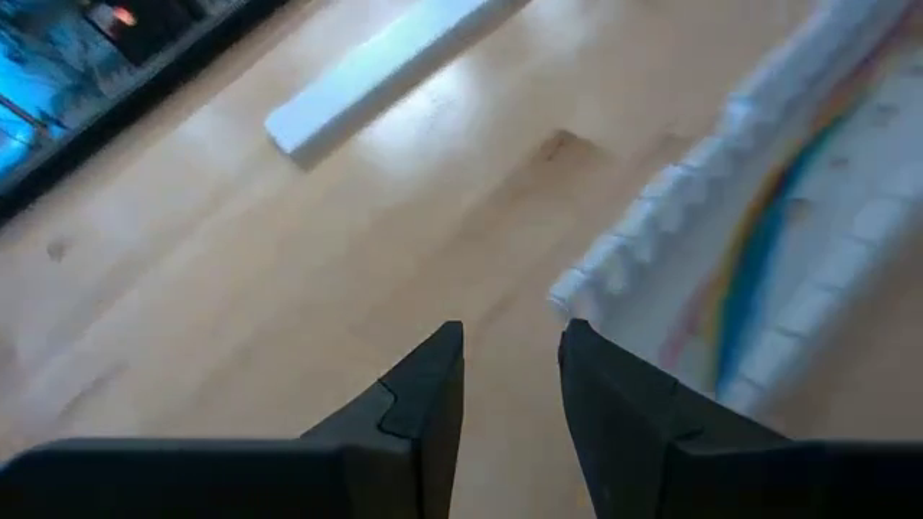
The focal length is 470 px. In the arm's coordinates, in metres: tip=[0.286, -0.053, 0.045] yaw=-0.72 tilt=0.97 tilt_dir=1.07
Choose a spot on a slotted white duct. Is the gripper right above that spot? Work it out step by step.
Slotted white duct: at (678, 237)
Where the gripper would land: (547, 412)
Offset right in the picture ≈ 0.054 m
Offset up in the picture ≈ 0.058 m
Picture right, in the arm's axes = (cos(yaw), sin(yaw)) = (cos(-0.72), sin(-0.72)) = (0.752, -0.659)
Picture up, in the arm's axes = (-sin(yaw), cos(yaw)) = (0.659, 0.752)
Move = offset right × picture right + offset up × picture up = 0.054 × (0.752, -0.659) + 0.058 × (0.659, 0.752) = (0.079, 0.008) m
New position = tip + move = (0.286, -0.053) + (0.079, 0.008) = (0.365, -0.045) m
Length of the move = √(0.079² + 0.008²) = 0.079 m
Lined up (within 0.02 m)? 0.079 ≥ 0.02, so no
